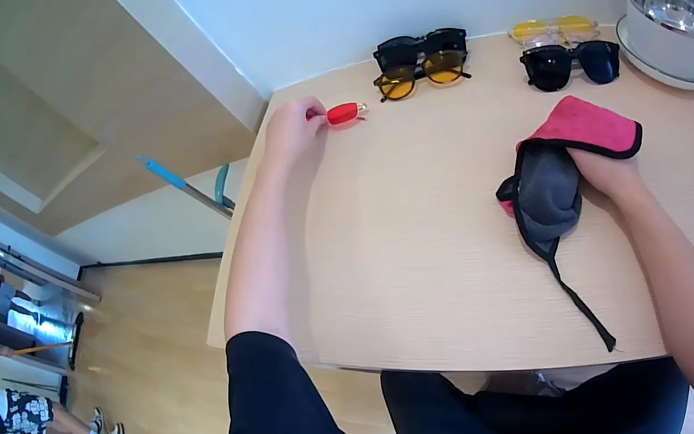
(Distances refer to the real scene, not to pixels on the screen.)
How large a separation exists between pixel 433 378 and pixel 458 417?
123 mm

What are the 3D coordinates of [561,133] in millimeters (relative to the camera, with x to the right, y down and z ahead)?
(209, -88, 294)

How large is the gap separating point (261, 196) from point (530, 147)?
312 mm

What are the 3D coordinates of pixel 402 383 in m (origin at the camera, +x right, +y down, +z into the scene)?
(0.103, 0.333, 0.642)

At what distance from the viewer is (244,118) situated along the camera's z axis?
0.645 meters

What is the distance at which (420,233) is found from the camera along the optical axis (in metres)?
0.383

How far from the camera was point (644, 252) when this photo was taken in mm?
236

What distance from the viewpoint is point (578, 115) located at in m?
0.281

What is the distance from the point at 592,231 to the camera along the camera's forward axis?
0.291m

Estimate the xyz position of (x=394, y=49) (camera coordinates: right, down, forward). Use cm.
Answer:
(6.5, -26.1, 49.8)

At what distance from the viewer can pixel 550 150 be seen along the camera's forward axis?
31.2 centimetres

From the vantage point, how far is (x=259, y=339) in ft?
0.996

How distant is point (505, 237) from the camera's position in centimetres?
33.5

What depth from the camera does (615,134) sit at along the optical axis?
0.826ft
